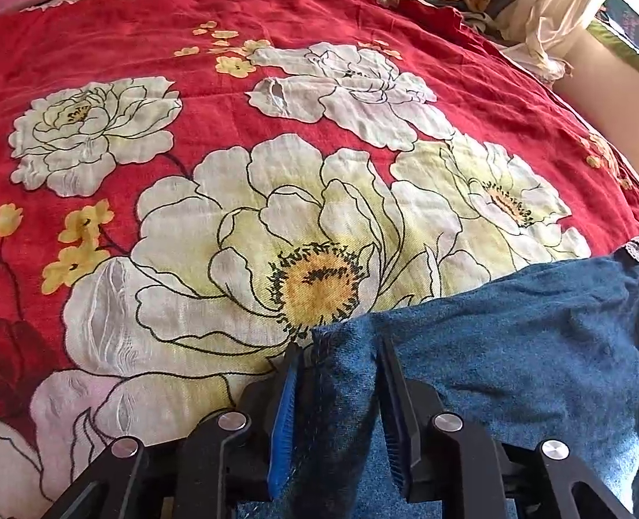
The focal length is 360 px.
Question: If you stretched a string from the spot at pixel 307,444 straight to the spot at pixel 55,447, how long would it be?
Answer: My estimate is 0.09 m.

Question: From the camera's point of view, which is nearer: the spot at pixel 268,364 or the spot at pixel 337,219?
Answer: The spot at pixel 268,364 is nearer.

Question: please estimate depth for the spot at pixel 307,444
Answer: Estimated at 0.10 m.

Question: How far from the camera would you say the spot at pixel 55,447 is?
Answer: It's roughly 0.08 m from the lens.

Question: How far does the camera sit from the spot at pixel 461,86?
Answer: That's 0.31 m.

